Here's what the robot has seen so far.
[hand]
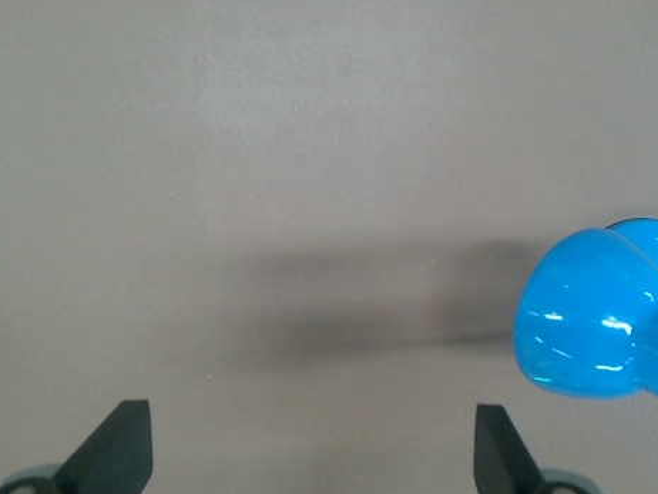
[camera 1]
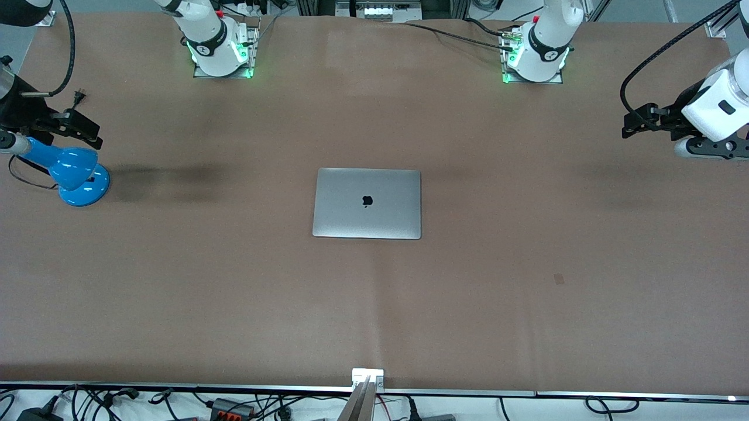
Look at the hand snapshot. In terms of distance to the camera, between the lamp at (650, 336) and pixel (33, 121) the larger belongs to pixel (33, 121).
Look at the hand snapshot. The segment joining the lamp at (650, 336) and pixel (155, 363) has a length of 45.6 cm.
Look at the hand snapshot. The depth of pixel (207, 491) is 60.4 cm.
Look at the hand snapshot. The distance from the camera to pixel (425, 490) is 60.2 cm.
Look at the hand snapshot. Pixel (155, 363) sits 57.9 cm from the camera.
